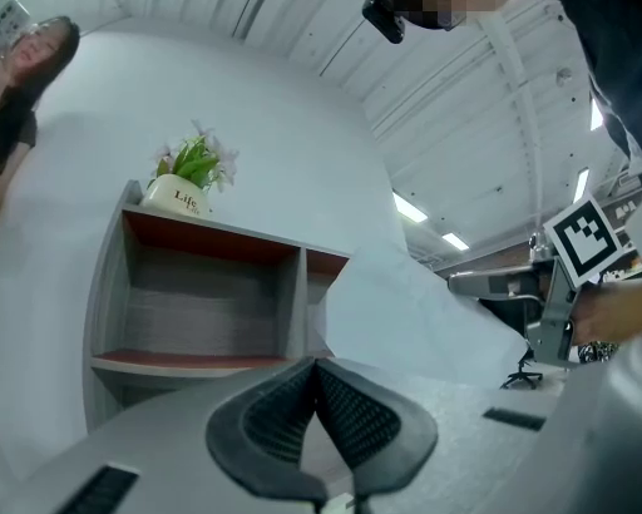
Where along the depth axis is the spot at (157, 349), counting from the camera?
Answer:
Approx. 251 millimeters.
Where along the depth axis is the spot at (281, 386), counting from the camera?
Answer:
Approx. 74 millimeters.
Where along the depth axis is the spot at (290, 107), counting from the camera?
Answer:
Approx. 774 millimeters.
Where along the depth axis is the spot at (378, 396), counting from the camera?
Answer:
Approx. 63 millimeters.
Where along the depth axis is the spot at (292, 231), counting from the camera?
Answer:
Approx. 525 millimeters.
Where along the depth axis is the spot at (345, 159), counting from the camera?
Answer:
Approx. 860 millimeters.
